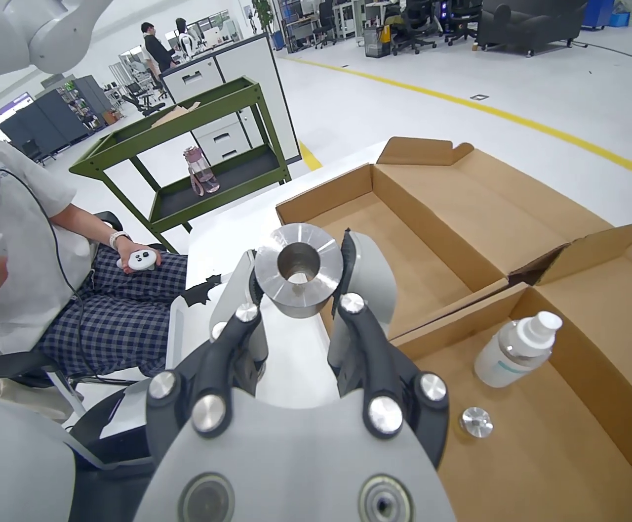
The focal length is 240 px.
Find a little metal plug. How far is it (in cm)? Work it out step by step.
Pixel: (474, 421)
Edge pixels: (469, 434), (485, 410)
Size in pixels = sqrt((485 - 469)^2 + (434 - 410)^2) = 29 px
Real size ≈ 2.5 cm
Distance from the camera = focal length * real size / size in pixels = 240 * 2.5 / 29 = 20.7 cm
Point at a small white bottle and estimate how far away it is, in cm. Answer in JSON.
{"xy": [514, 353], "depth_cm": 17.8}
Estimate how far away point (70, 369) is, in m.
0.551
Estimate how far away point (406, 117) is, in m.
2.050
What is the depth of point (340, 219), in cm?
48.1
